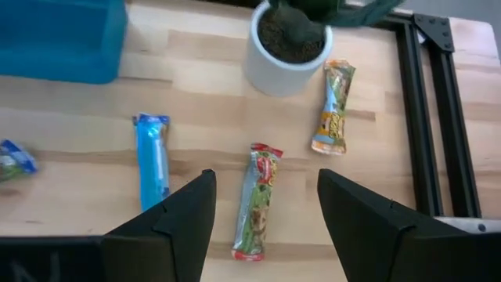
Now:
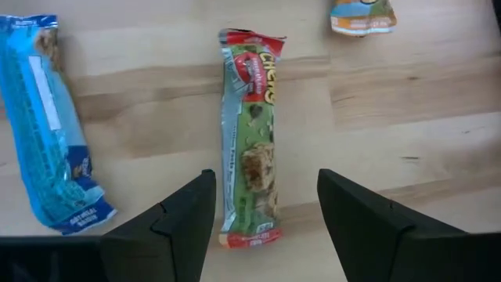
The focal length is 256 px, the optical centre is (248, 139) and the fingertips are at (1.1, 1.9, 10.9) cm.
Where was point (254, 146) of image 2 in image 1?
[258, 206]
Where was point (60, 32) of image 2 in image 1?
[167, 124]
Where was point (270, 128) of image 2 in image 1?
[268, 198]
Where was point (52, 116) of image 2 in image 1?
[160, 171]
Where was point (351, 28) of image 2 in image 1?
[322, 149]
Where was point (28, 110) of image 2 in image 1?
[152, 166]
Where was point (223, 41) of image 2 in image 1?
[252, 147]
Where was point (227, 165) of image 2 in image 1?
[242, 213]
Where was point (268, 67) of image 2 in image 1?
[273, 166]
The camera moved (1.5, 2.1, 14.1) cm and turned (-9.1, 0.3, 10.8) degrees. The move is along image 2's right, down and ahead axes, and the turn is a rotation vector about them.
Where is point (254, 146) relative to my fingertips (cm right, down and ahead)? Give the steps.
Same point in image 1: (258, 206)
Lens distortion: small
With the camera's turn undone = (258, 206) rotated by (9.1, -0.3, -10.8) degrees = (265, 161)
Shift in y = 161 − 146 = 15 px
Pixels from centre = 161 − 139 = 22 px
Depth = (focal length × move down − pixels from centre × move ahead) ÷ shift = (256 × 2.1 − 22 × 14.1) ÷ 15 = (537.6 − 310.2) ÷ 15 = 227.4 ÷ 15 = 15.2 cm
Right of the camera = (x − centre x) × depth ÷ focal length = (254 − 248) × 15.2 ÷ 256 = 0.4 cm
Down from the camera = (y − centre y) × depth ÷ focal length = (146 − 139) × 15.2 ÷ 256 = 0.4 cm
Offset = (right, down, depth) − fingertips = (0.4, 0.4, 15.2) − (1.1, 1.9, 10.9) = (-0.7, -1.5, 4.3) cm
Between the fingers? no
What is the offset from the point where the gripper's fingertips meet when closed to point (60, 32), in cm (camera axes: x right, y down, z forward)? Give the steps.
Same point in image 1: (167, 124)
Lens distortion: small
With the camera's turn undone = (167, 124) rotated by (9.1, -0.3, -10.8) degrees = (159, 99)
Shift in x = 159 − 60 = 99 px
Pixels from centre = 159 − 248 = -89 px
Depth = (focal length × move right − pixels from centre × move ahead) ÷ shift = (256 × 1.5 − (-89) × 14.1) ÷ 99 = (384 − (-1254.9)) ÷ 99 = 1638.9 ÷ 99 = 16.6 cm
Right of the camera ≈ -12.4 cm
Down from the camera ≈ -7.0 cm
Offset = (right, down, depth) − fingertips = (-12.4, -7.0, 16.6) − (1.1, 1.9, 10.9) = (-13.5, -8.9, 5.7) cm
Between the fingers? no
